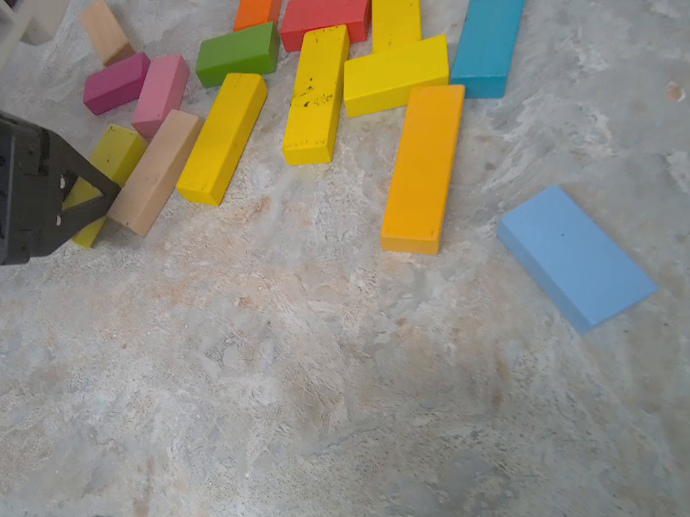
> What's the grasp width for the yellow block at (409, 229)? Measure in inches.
1.2
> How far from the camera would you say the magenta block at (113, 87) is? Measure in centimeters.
32.6
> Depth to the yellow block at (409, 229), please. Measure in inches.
7.8
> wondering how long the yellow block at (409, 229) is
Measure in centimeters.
9.2
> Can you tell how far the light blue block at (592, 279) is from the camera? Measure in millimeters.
164
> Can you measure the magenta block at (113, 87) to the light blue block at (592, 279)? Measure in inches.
14.4
